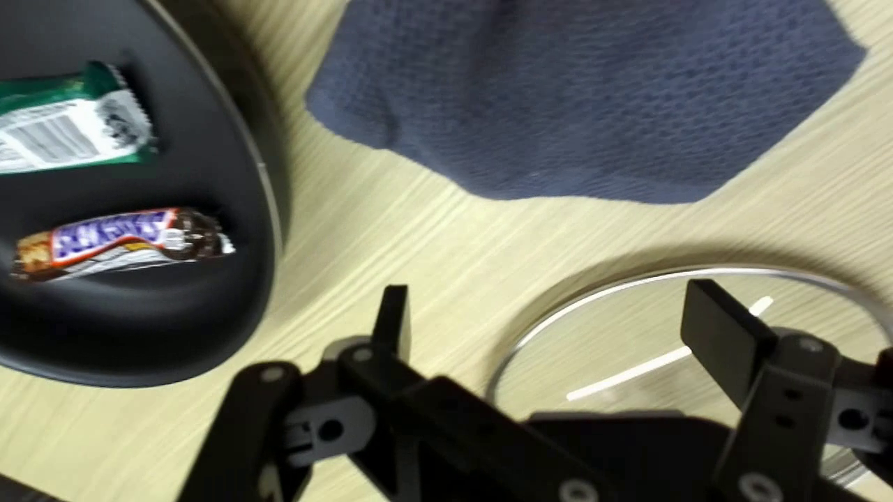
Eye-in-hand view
**Question:** Which has the larger distance to the camera, the brown-and-purple bar at 116,241 or the green-wrapped bar at 77,132?
**Answer:** the brown-and-purple bar

**Question:** How long would a straight line from the green-wrapped bar at 77,132 to the brown-and-purple bar at 116,241 be? Spell it out.
**Answer:** seven centimetres

**Question:** Can u tell how long the brown-and-purple bar at 116,241 is
Spell it out.
**Answer:** thirteen centimetres

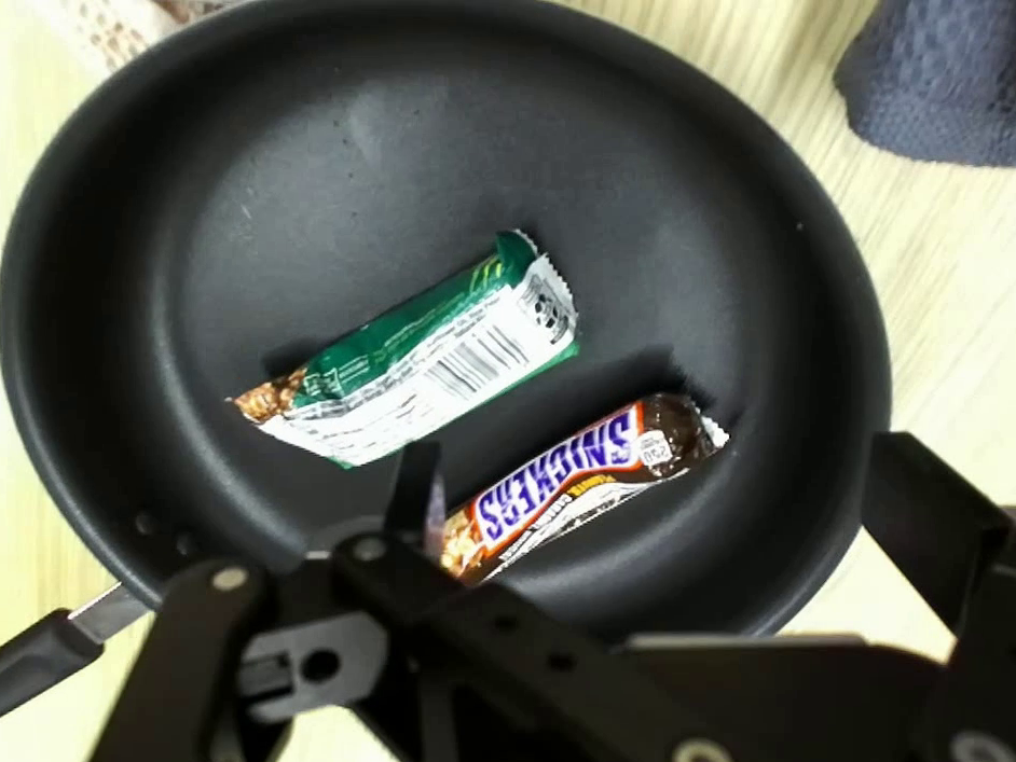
**Question:** How long would a straight line from the green-and-white packet at 422,363 to the black pan at 456,140 be? Spell it out.
**Answer:** seven centimetres

**Question:** Can u tell how long the green-and-white packet is
Spell it out.
**Answer:** twelve centimetres

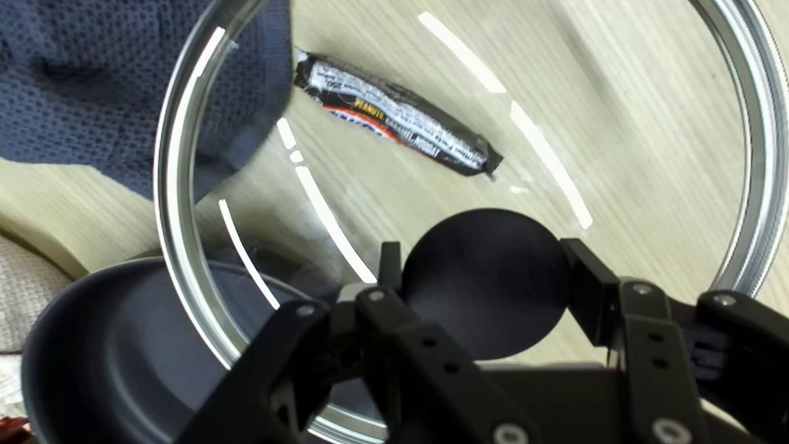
**Question:** Can u tell how long the dark-wrapped bar is
Spell it out.
**Answer:** fourteen centimetres

